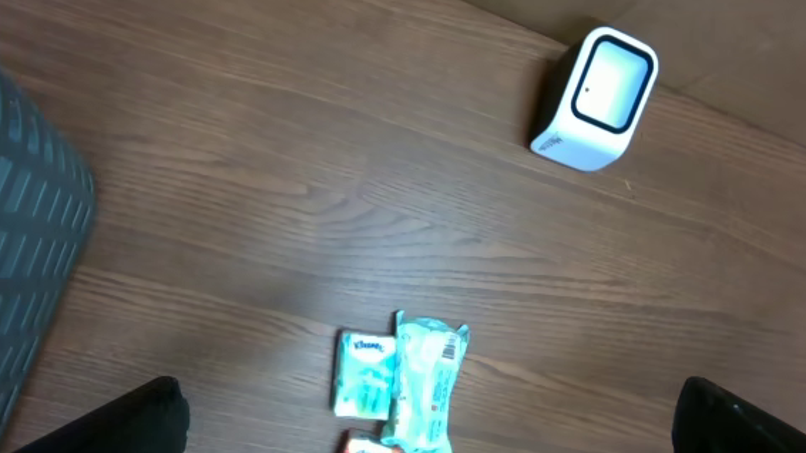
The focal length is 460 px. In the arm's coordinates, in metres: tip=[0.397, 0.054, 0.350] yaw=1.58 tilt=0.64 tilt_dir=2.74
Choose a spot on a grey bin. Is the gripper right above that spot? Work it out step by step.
Grey bin: at (12, 268)
Spot straight below the gripper: (301, 319)
Offset right in the image ≈ -0.180 m
Offset up in the image ≈ 0.038 m
Image right, in the arm's axes = (cos(yaw), sin(yaw)) = (cos(1.58), sin(1.58)) = (-0.009, 1.000)
Image up, in the arm's axes = (-sin(yaw), cos(yaw)) = (-1.000, -0.009)
Move = offset right × image right + offset up × image up = -0.180 × (-0.009, 1.000) + 0.038 × (-1.000, -0.009) = (-0.036, -0.180) m
Goal = tip + move = (0.397, 0.054) + (-0.036, -0.180) = (0.361, -0.126) m
Length of the move = √((-0.036)² + (-0.180)²) = 0.184 m
Lined up (within 0.02 m)? 0.184 ≥ 0.02, so no
